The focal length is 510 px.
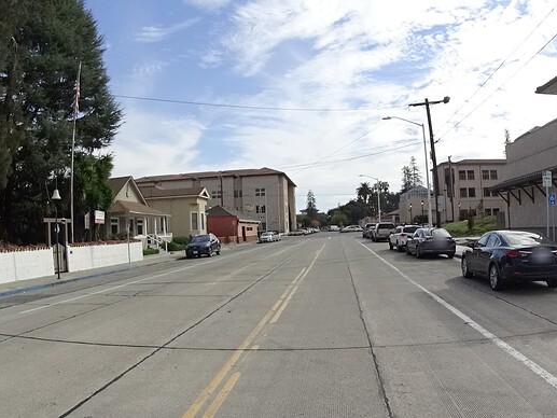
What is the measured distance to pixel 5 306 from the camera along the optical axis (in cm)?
1429

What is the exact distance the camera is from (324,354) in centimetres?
695

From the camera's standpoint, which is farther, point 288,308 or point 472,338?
point 288,308

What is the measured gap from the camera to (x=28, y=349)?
808 centimetres

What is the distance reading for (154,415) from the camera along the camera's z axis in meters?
4.88

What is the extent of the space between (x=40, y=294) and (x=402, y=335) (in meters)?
13.4

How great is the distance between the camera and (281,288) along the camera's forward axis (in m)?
14.7

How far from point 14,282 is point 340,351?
18.3 m

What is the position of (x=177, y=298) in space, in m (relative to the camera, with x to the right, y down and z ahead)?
(-2.60, 2.32, 13.33)

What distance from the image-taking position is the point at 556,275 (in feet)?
38.6

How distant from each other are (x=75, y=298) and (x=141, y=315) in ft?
15.9

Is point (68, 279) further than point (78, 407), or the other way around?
point (68, 279)

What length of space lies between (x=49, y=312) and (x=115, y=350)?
5.28 metres

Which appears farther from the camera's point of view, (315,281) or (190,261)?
(190,261)

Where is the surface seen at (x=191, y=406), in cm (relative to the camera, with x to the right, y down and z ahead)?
(-86, 195, 508)

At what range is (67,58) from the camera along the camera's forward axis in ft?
110

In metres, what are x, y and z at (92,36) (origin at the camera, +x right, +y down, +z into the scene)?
(-13.56, -12.61, 37.97)

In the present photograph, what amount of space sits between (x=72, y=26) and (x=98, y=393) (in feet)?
115

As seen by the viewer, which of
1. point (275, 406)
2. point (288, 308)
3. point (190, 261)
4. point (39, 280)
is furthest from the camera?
point (190, 261)

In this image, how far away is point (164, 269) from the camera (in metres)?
25.7

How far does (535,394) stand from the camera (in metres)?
5.07

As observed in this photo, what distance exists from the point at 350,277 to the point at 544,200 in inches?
526

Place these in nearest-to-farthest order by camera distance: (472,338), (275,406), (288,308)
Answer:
1. (275,406)
2. (472,338)
3. (288,308)
